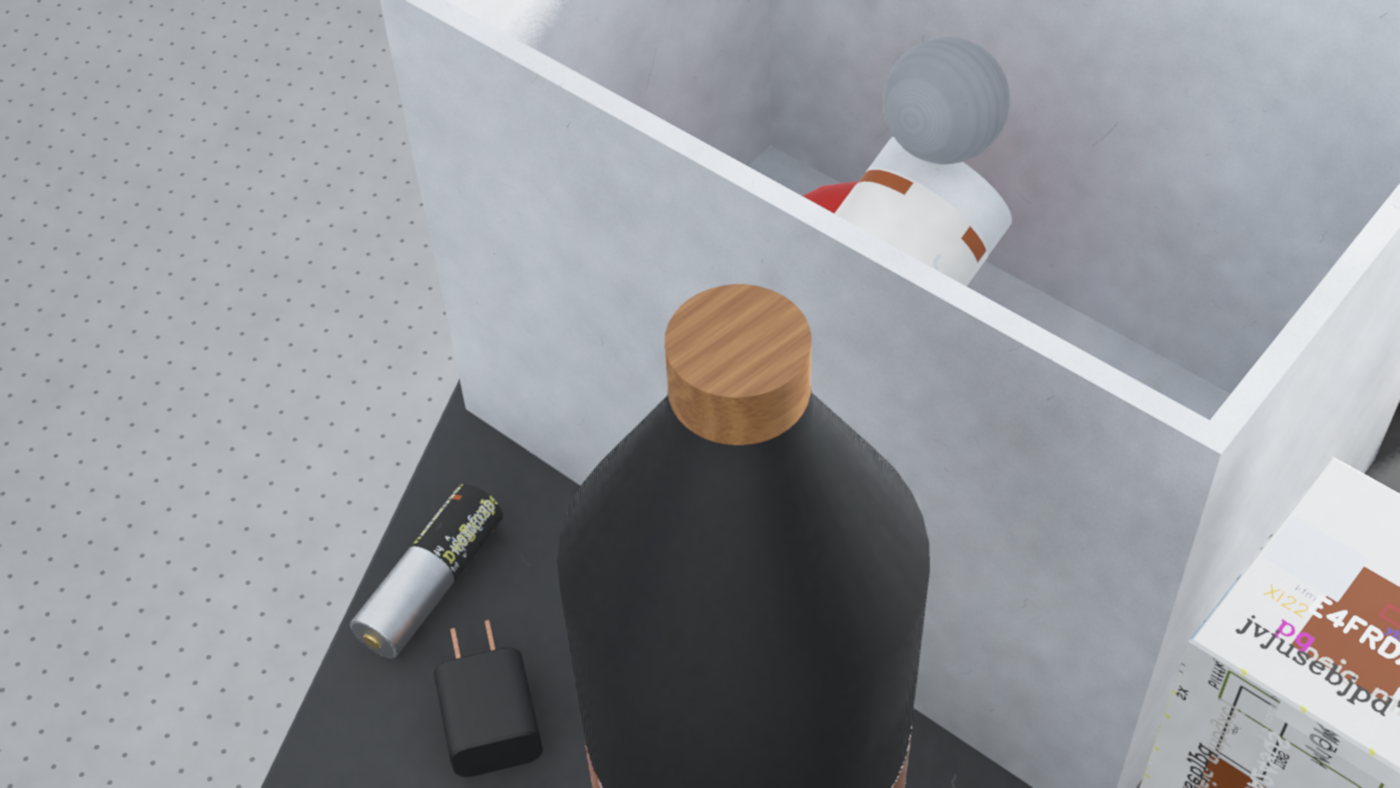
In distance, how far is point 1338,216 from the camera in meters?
0.663

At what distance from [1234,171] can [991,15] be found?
0.107m

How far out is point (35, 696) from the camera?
1.646 metres

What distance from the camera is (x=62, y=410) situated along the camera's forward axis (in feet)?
6.039

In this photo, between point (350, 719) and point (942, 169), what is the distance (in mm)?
288

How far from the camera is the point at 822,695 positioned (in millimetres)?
422

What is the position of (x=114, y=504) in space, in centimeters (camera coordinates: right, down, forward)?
(-54.6, 10.3, 177.0)

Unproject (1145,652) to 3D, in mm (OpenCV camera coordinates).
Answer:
(131, 76, 558)

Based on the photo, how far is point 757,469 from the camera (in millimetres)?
396

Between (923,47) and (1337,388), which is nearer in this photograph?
(1337,388)

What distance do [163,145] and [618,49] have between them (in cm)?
146.3

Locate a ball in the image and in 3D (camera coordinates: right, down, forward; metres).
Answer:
(946, 100), at (0.081, -0.096, 0.623)

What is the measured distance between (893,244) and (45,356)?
56.11 inches

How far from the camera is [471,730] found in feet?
2.153

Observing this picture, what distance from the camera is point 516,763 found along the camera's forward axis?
2.198ft

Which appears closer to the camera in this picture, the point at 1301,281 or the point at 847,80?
the point at 1301,281

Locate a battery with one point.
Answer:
[426, 571]

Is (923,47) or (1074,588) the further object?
(923,47)

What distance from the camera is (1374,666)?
444 mm
